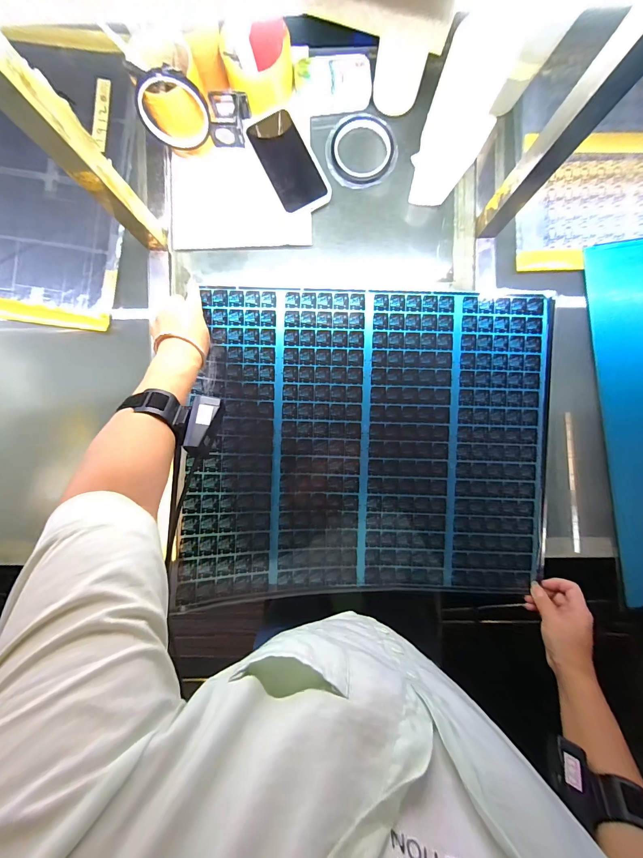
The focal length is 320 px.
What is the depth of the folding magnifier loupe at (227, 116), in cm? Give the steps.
Edge pixels: (231, 92), (231, 148)
Actual span: about 8.3 cm
Span in the image = 148 - 92 = 56 px
Distance from the camera = focal length * actual span / span in the image = 320 * 8.3 / 56 = 47.4 cm
